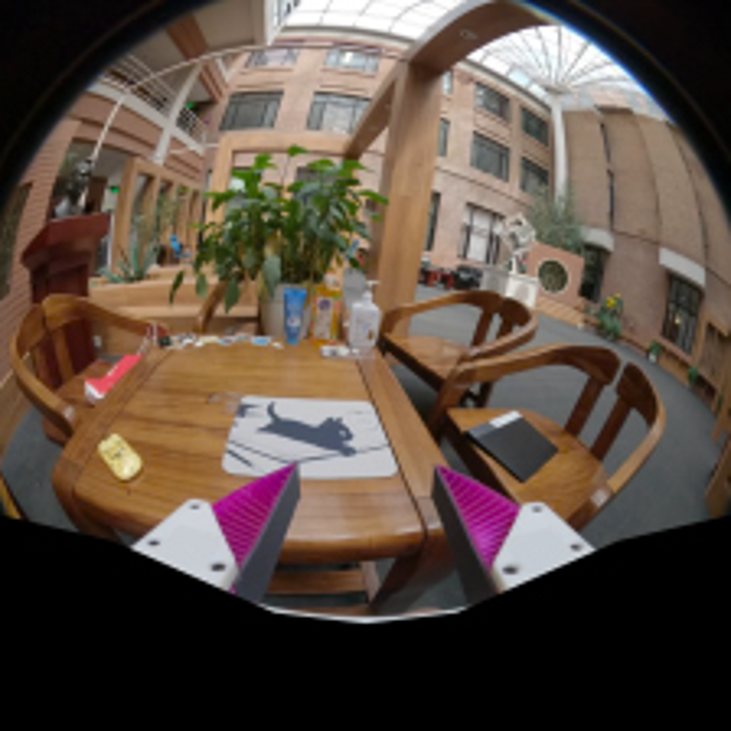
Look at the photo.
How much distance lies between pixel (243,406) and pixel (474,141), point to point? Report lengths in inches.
313.3in
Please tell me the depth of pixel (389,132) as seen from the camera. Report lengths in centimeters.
157.5cm
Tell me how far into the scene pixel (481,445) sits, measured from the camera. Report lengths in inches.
28.1in
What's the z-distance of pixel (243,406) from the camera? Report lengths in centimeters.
48.3cm
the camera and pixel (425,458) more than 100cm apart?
no
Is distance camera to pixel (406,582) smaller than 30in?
yes
